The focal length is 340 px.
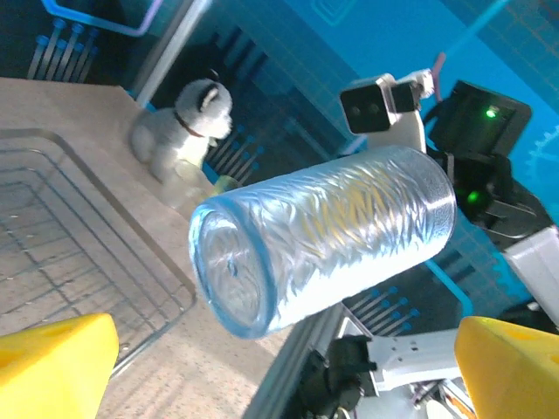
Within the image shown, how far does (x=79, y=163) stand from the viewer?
45.2 cm

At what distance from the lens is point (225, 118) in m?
0.681

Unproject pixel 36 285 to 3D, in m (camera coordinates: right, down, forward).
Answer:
(-0.299, 0.094, 0.414)

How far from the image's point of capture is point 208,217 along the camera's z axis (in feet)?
0.500

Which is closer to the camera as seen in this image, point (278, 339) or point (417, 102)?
point (417, 102)

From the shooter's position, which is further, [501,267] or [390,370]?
[501,267]

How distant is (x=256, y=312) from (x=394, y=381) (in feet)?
1.427

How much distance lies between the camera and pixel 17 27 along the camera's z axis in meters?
0.565

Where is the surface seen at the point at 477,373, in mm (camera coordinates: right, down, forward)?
(49, 41, 84)

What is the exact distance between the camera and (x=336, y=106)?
29.47 inches

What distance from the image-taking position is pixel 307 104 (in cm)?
77.2

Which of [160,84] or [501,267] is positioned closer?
[501,267]

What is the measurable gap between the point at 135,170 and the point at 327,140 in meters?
0.416

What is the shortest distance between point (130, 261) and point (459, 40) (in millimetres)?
704

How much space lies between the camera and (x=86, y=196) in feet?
1.821

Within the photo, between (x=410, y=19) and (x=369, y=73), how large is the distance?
0.119 m

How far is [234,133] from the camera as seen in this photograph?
2.811ft

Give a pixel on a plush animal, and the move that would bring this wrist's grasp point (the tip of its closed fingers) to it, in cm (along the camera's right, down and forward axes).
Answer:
(188, 122), offset (-17.9, -20.3, 56.9)
